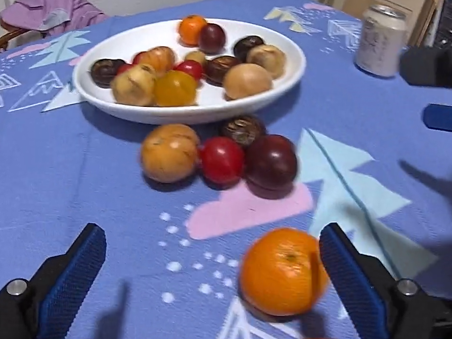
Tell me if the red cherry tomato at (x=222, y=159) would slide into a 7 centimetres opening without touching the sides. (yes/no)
yes

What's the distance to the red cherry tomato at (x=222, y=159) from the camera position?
around 19.9 centimetres

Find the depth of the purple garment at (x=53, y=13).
around 87.1 centimetres

